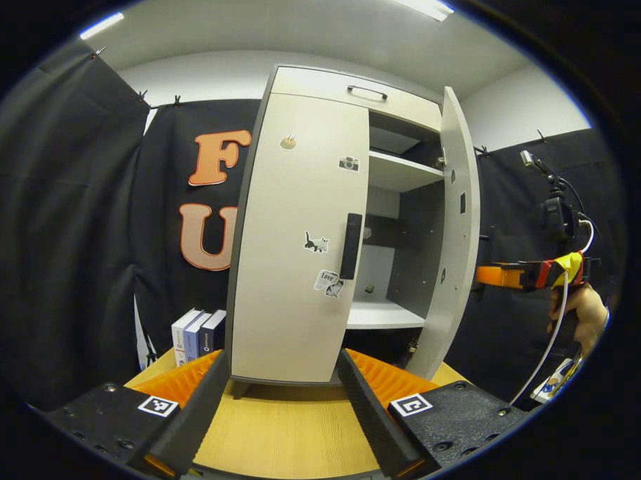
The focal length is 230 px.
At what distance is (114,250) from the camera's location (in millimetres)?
676

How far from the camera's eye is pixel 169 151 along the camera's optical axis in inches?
33.92

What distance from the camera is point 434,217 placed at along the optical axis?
1.951 feet

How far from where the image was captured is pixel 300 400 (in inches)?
20.23

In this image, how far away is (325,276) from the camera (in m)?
0.47

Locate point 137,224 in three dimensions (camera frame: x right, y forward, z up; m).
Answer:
(-0.852, 0.798, 0.092)

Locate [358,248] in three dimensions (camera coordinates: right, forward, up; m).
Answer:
(0.075, 0.443, -0.020)

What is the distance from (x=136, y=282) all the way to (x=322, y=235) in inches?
38.74

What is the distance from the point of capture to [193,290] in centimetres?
90.5

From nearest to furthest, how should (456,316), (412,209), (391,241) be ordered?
1. (456,316)
2. (412,209)
3. (391,241)

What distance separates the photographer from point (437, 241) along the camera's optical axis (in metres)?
0.57

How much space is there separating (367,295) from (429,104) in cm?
79.7

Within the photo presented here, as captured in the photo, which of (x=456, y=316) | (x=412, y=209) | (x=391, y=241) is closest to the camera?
(x=456, y=316)

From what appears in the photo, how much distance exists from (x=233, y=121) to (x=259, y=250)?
893 mm

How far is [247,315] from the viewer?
44.1 centimetres

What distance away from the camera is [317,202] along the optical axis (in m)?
0.47

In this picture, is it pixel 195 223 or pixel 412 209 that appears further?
pixel 195 223

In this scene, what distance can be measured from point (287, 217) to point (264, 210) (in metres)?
0.05

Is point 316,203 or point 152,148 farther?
point 152,148

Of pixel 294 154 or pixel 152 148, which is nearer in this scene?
pixel 294 154

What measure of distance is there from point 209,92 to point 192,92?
0.11 meters

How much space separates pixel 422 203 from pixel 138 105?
4.511 feet

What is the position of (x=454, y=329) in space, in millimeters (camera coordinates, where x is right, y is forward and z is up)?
(315, 409, -223)
